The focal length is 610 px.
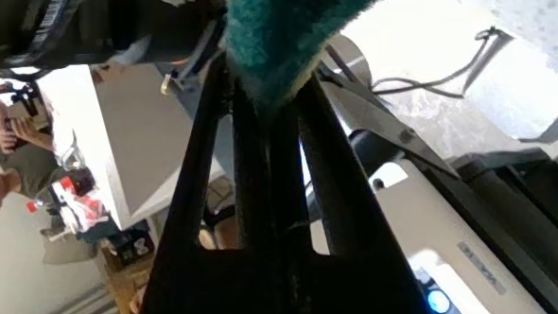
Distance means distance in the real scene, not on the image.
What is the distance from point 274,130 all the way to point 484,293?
34.4 cm

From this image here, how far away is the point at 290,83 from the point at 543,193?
0.65 metres

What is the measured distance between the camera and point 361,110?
0.49 m

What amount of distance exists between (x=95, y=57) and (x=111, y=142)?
3.735ft

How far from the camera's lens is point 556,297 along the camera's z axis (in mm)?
461

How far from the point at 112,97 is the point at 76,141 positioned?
0.33m

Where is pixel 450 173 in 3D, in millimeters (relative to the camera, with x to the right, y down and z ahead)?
(129, 12, 495)

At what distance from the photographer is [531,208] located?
1.936 ft

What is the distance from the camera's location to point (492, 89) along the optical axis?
114.2 centimetres

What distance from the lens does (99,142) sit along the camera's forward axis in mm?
1618

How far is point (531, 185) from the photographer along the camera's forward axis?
2.302ft

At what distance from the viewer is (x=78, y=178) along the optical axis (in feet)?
5.97

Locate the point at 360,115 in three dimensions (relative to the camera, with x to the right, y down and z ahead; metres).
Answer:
(0.060, -0.032, 0.482)

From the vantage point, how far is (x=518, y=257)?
468 mm

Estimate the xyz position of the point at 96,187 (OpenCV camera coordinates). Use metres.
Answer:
(-0.555, 0.095, 1.821)

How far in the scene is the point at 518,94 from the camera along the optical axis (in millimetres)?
1098

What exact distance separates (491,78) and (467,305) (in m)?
0.79
